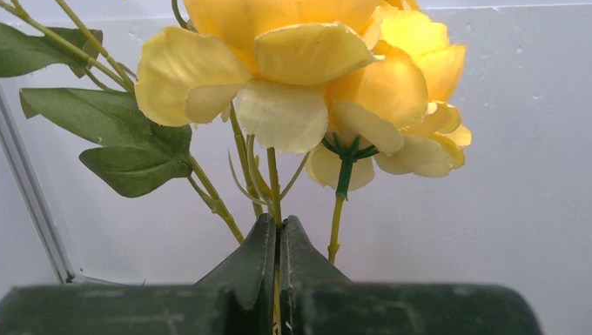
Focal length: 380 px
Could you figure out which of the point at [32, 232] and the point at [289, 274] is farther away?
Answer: point at [32, 232]
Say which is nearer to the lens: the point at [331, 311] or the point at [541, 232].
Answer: point at [331, 311]
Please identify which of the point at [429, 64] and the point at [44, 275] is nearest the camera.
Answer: point at [429, 64]
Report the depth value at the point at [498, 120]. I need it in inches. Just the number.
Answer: 20.4
